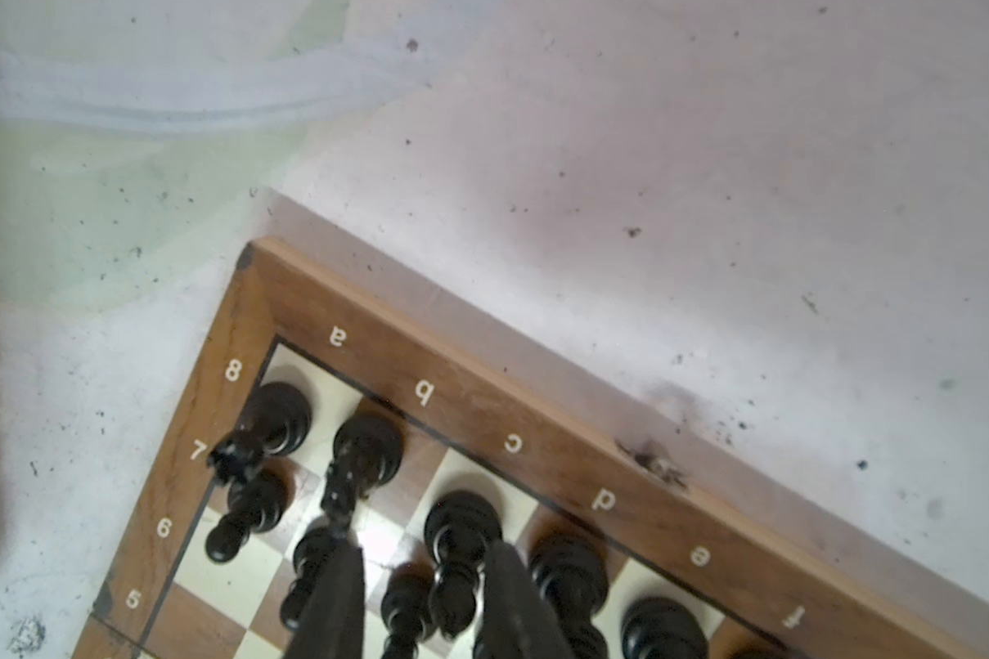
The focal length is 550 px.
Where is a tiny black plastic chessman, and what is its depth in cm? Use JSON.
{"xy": [277, 414], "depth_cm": 13.7}
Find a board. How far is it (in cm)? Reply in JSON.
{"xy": [185, 638], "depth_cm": 16.1}
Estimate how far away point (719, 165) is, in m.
0.135
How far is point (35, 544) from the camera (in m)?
0.186
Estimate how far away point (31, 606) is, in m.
0.190
